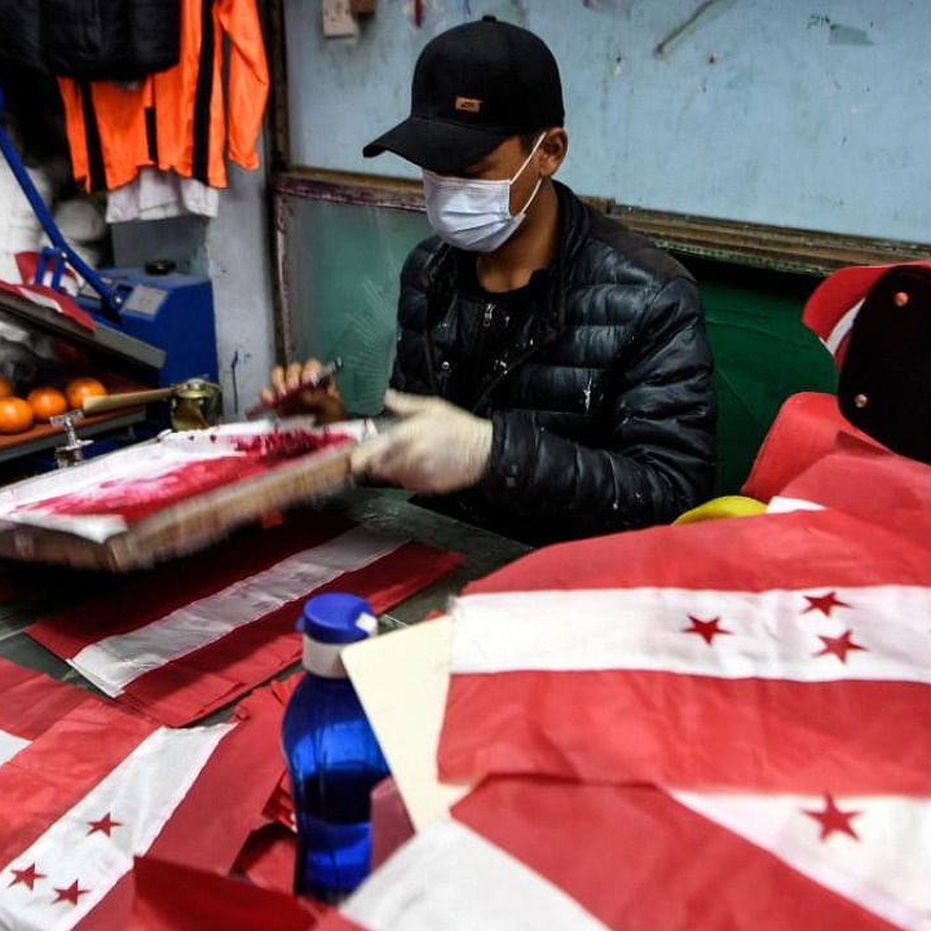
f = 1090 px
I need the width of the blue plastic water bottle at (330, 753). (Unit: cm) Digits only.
6.6

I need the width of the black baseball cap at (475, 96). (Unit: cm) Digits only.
15.6

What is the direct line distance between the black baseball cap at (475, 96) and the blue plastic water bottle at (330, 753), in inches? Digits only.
35.6

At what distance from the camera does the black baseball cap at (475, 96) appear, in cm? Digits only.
136.4

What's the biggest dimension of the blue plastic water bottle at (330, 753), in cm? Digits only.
21.9

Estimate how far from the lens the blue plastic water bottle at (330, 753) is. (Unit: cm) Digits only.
77.0

